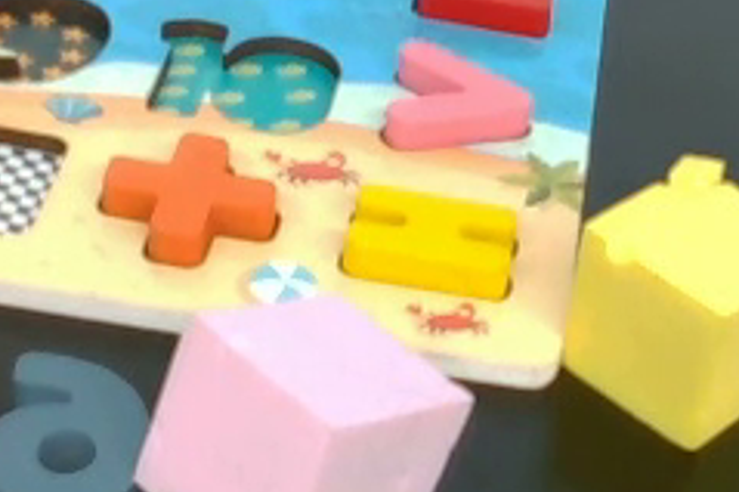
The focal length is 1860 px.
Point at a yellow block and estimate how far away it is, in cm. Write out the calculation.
Pixel: (425, 242)
Edges: (350, 228), (511, 256)
Apparent size = √((511 - 350)² + (256 - 228)²) = 163 px
Physical size ≈ 2.8 cm
Distance = focal length × physical size / apparent size = 1860 × 2.8 / 163 = 32.0 cm
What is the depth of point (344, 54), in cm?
36.8
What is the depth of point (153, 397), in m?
0.30
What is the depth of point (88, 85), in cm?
34.5
